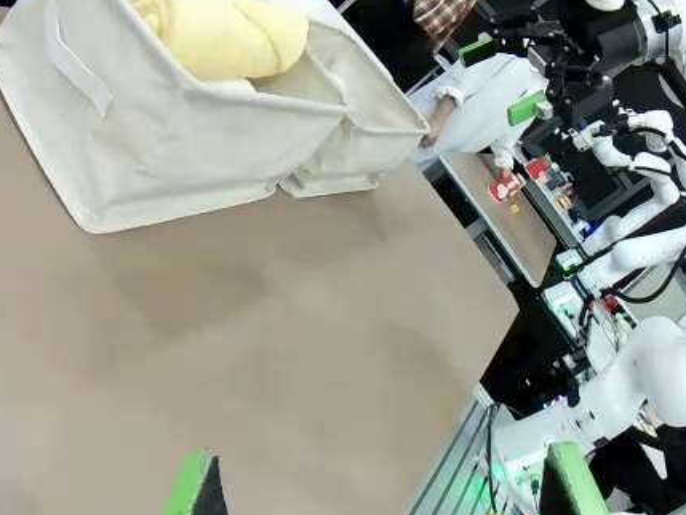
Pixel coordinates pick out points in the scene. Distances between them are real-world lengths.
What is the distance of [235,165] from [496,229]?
1.66 meters

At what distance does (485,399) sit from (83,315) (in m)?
0.90

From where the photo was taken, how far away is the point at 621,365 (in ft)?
2.95

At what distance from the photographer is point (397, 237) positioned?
32.82 inches

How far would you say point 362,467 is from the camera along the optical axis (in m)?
0.46

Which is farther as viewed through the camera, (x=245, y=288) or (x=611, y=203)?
(x=611, y=203)

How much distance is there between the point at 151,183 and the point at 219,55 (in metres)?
0.14

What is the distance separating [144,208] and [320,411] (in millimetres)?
214

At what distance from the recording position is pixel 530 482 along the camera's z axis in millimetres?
916

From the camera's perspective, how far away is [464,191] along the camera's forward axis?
6.670 ft

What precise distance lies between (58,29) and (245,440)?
1.077 ft

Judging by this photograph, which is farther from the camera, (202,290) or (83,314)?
(202,290)

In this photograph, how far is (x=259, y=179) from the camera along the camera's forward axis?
1.782 ft

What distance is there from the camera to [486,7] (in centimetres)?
418.5

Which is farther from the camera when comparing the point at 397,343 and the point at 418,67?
the point at 418,67

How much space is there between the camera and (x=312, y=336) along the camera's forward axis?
52.4cm

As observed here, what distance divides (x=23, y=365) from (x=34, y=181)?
0.15 meters

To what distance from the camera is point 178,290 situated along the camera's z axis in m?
0.43

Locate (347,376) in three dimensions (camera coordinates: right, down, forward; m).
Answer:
(0.004, 0.109, 0.523)

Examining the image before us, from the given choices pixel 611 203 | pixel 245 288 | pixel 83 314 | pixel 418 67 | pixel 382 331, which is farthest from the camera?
pixel 611 203

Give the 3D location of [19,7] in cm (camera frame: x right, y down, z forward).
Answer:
(-26.6, -21.0, 39.6)

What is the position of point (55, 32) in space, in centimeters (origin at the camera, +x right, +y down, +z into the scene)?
(-21.3, -16.8, 37.1)

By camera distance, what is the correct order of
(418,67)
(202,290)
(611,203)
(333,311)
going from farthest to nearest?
(611,203), (418,67), (333,311), (202,290)
